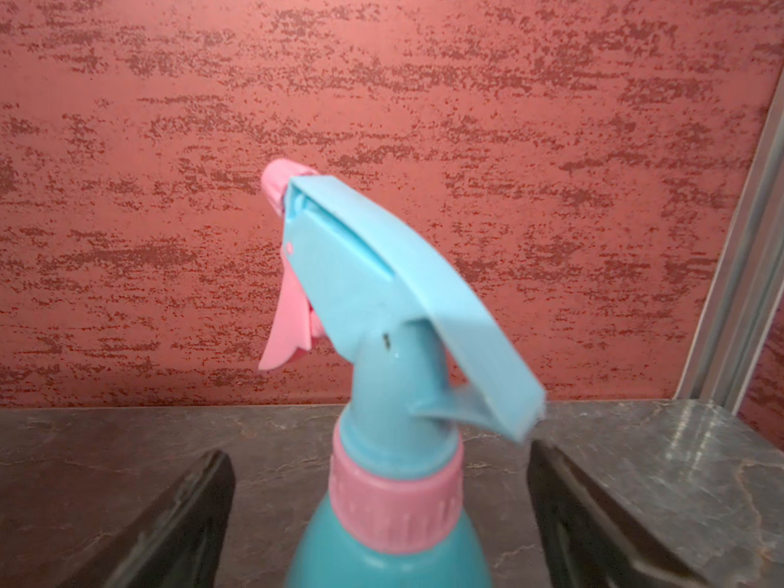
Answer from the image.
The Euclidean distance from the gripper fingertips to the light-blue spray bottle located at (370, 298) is 5.1 cm.
